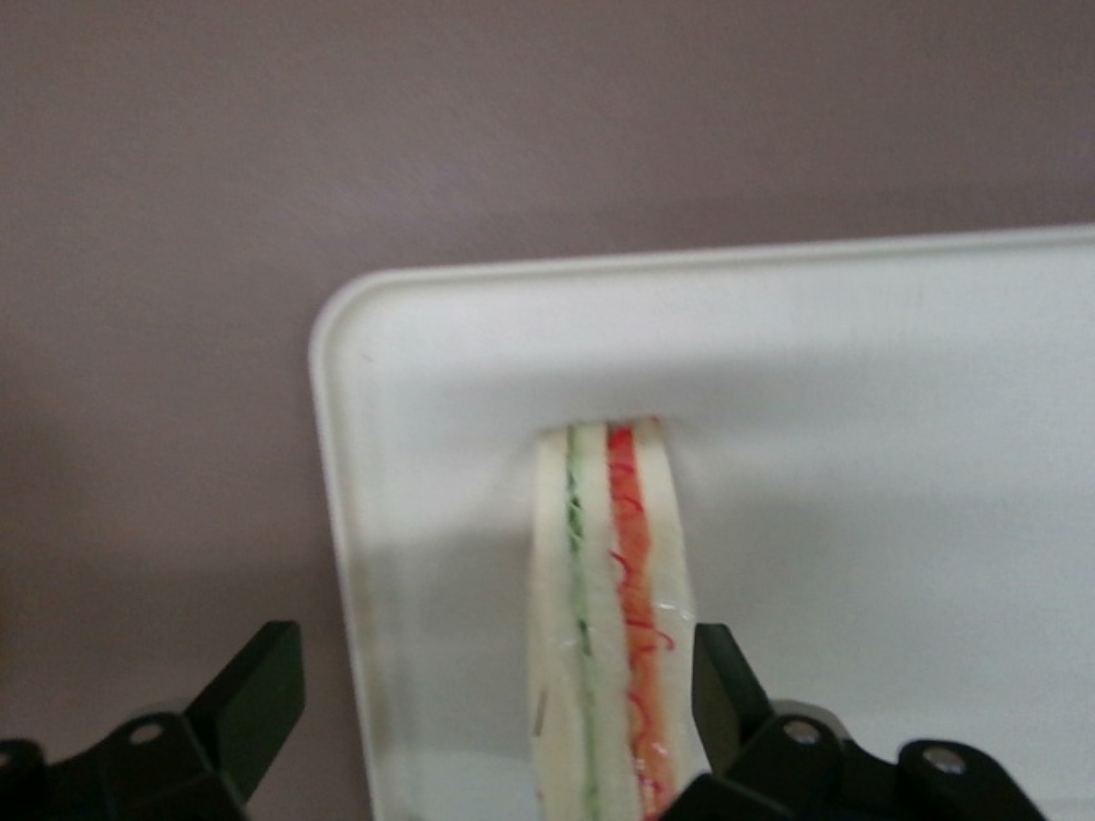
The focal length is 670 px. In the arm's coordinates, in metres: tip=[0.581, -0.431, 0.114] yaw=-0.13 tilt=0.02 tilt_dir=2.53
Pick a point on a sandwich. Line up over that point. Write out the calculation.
Sandwich: at (611, 616)
Where the gripper would land: (524, 507)
Offset right in the image ≈ 0.030 m
Offset up in the image ≈ -0.019 m
Image right, in the arm's axes = (cos(yaw), sin(yaw)) = (cos(-0.13), sin(-0.13)) = (0.992, -0.130)
Image up, in the arm's axes = (-sin(yaw), cos(yaw)) = (0.130, 0.992)
Move = offset right × image right + offset up × image up = 0.030 × (0.992, -0.130) + (-0.019) × (0.130, 0.992) = (0.027, -0.023) m
New position = tip + move = (0.581, -0.431) + (0.027, -0.023) = (0.608, -0.454) m
Length of the move = √(0.027² + (-0.023)²) = 0.035 m
Lined up to begin with (within 0.02 m)? 0.035 ≥ 0.02, so no
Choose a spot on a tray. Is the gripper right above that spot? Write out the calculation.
Tray: at (890, 342)
Where the gripper would land: (524, 507)
Offset right in the image ≈ 0.142 m
Offset up in the image ≈ 0.064 m
Image right, in the arm's axes = (cos(yaw), sin(yaw)) = (cos(-0.13), sin(-0.13)) = (0.992, -0.130)
Image up, in the arm's axes = (-sin(yaw), cos(yaw)) = (0.130, 0.992)
Move = offset right × image right + offset up × image up = 0.142 × (0.992, -0.130) + 0.064 × (0.130, 0.992) = (0.149, 0.045) m
New position = tip + move = (0.581, -0.431) + (0.149, 0.045) = (0.730, -0.386) m
Length of the move = √(0.149² + 0.045²) = 0.156 m
Lined up (within 0.02 m)? 0.156 ≥ 0.02, so no
